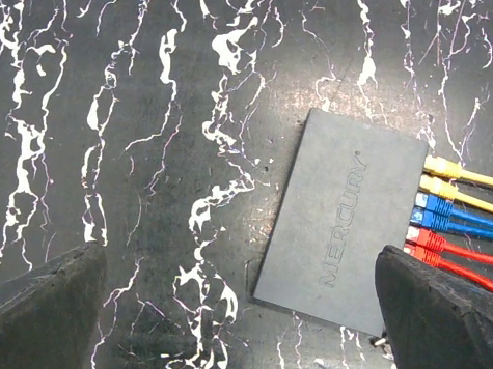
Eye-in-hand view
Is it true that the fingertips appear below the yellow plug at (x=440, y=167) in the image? yes
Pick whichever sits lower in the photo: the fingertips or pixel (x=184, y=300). pixel (x=184, y=300)
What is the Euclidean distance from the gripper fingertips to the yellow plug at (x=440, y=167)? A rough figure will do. 27 centimetres
